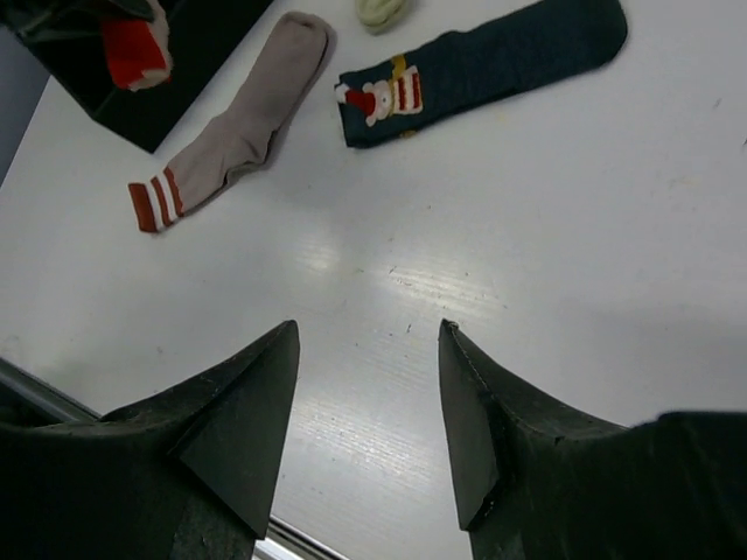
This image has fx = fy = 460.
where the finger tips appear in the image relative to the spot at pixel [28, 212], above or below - Below.
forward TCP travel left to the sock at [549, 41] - 309 millimetres.
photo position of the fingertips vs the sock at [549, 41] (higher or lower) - Lower.
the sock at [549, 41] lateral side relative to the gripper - Right.
